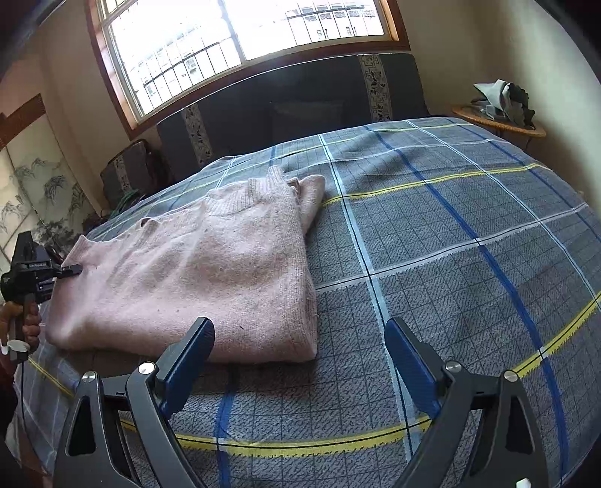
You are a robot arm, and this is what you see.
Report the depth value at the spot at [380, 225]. 0.205 m or so.
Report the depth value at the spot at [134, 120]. 1.220 m or so.
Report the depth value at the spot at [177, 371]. 0.069 m or so.
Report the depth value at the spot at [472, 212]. 0.181 m or so.
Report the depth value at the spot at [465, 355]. 0.102 m or so.
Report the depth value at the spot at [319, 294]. 0.168 m or so.
